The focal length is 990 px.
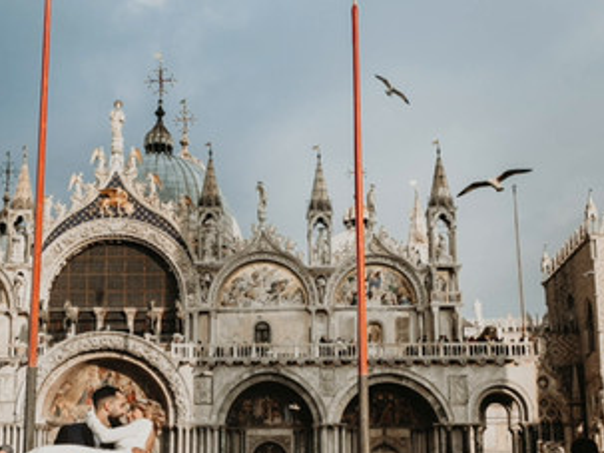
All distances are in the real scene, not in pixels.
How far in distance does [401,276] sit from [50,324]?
1161 cm

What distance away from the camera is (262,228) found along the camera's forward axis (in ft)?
108

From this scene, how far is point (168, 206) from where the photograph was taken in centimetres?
3324

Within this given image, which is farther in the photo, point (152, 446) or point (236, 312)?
point (236, 312)

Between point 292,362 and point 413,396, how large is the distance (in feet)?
13.1

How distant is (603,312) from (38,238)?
28.9 m

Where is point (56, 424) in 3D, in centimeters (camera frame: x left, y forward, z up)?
(736, 2883, -594)

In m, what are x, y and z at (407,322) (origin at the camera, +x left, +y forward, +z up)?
(-3.34, 32.17, -3.09)

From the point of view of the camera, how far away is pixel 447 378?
99.8 feet

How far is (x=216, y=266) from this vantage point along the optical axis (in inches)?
1280

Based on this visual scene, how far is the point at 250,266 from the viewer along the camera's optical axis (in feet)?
107

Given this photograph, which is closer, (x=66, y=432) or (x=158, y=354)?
(x=66, y=432)

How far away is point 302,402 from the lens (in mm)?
30579

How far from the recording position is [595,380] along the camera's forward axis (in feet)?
125

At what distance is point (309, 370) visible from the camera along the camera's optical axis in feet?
99.0

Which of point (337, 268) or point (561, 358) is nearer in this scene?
point (337, 268)

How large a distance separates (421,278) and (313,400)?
5.55m

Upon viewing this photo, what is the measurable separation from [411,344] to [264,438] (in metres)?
5.39

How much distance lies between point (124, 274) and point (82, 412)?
5.80 meters

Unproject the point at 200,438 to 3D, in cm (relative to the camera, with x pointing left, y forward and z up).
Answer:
(305, 2935, -638)

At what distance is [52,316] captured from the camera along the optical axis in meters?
31.8

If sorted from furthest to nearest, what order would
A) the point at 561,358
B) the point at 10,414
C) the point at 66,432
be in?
the point at 561,358
the point at 10,414
the point at 66,432

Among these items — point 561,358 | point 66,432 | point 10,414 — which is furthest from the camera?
point 561,358
